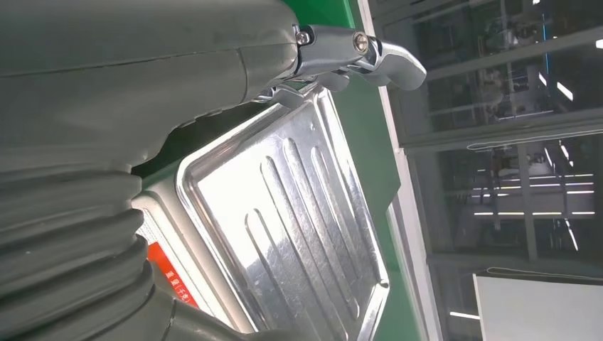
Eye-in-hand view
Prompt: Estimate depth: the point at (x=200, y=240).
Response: Approximately 0.185 metres.

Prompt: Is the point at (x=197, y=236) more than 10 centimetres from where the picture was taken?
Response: yep

